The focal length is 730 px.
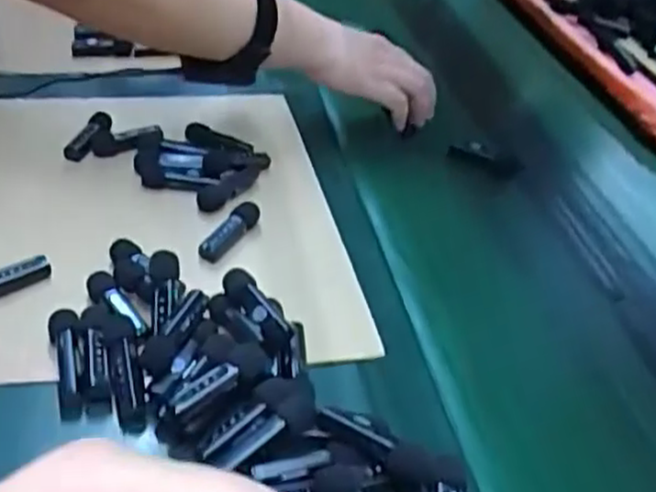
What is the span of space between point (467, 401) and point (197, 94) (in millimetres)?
395

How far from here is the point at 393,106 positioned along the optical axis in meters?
0.68

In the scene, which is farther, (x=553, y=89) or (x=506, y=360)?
(x=553, y=89)

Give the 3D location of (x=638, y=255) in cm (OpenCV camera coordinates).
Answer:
(25.1, 0.7, 64.1)

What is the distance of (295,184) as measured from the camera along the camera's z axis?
62.0 cm

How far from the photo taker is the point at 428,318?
0.57 m

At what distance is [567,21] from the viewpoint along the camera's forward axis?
1026mm

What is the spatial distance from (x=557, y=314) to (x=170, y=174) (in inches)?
12.86

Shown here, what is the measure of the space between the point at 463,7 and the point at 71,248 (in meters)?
0.94

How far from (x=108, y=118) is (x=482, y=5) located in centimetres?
80.8

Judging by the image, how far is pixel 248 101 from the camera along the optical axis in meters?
0.73

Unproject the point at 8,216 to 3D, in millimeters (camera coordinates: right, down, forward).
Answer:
(-274, -26, 600)

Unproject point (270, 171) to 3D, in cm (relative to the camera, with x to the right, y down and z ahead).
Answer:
(-5.1, -6.5, 63.2)

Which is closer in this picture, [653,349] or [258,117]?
[653,349]

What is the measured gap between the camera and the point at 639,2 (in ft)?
3.16

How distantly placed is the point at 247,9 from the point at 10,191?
0.25 meters

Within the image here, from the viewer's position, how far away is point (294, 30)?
0.63m

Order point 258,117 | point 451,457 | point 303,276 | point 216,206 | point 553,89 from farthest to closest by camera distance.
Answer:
point 553,89, point 258,117, point 216,206, point 303,276, point 451,457

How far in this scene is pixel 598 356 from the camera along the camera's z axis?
59.2 centimetres

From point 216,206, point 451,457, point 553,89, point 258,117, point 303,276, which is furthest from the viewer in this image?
point 553,89

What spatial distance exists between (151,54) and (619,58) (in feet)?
1.81

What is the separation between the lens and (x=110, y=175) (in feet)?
1.98

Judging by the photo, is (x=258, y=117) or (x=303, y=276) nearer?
(x=303, y=276)
